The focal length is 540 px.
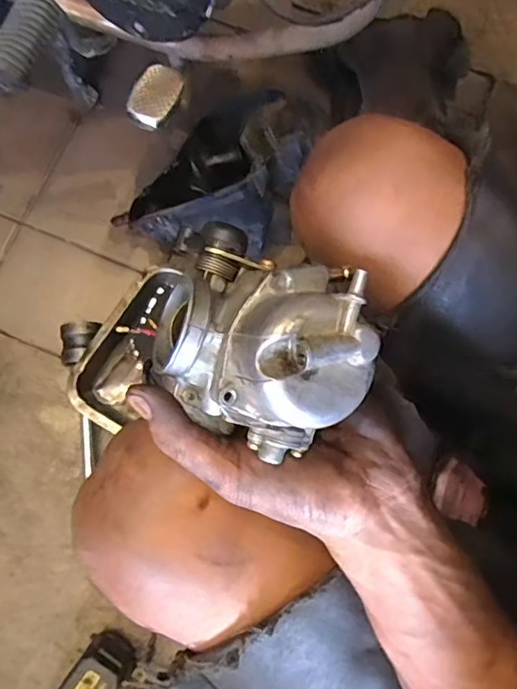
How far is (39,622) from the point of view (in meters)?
0.658

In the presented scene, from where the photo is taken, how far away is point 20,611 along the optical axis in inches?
25.99

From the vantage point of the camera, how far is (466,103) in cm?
79.9

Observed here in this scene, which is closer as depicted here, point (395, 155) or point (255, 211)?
point (395, 155)

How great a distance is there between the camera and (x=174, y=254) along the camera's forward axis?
2.432 feet

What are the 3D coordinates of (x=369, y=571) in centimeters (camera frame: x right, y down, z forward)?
(5.3, 10.9, 26.0)

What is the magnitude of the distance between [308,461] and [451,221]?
15.4 centimetres

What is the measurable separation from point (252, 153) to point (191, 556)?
453 millimetres

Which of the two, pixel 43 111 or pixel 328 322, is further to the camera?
pixel 43 111

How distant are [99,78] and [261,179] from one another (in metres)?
0.366

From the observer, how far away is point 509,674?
10.52 inches

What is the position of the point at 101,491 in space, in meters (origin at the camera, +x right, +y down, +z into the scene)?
(-0.086, 0.081, 0.298)

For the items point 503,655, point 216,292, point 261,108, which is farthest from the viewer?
point 261,108

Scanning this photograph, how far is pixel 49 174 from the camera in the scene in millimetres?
782

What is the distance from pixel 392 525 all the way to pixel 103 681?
0.478 m

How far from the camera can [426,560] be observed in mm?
256

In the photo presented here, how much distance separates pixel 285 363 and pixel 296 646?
17.7cm

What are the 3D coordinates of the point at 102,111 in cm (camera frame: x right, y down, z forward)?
(-23.5, -35.1, 81.4)

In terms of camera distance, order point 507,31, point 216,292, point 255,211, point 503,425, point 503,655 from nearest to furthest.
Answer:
point 216,292
point 503,655
point 503,425
point 255,211
point 507,31

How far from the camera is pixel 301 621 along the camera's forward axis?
282 mm

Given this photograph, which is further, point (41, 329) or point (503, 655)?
point (41, 329)

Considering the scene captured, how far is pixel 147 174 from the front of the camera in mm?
777

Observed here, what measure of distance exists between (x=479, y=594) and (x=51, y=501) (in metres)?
0.557
